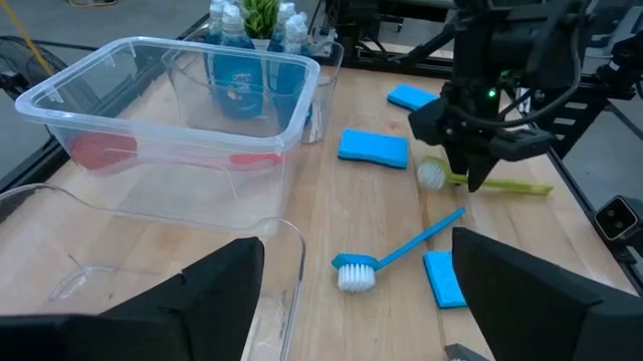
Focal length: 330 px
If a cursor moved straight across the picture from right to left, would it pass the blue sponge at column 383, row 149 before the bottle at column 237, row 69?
Yes.
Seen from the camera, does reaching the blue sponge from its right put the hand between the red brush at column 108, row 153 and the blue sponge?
No.
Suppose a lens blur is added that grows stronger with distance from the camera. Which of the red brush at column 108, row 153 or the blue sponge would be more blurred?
The blue sponge.
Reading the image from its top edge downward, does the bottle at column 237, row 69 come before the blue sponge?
Yes.
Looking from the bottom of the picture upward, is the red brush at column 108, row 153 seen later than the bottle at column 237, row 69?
No.
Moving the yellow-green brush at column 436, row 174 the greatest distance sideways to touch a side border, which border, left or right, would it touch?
Left.
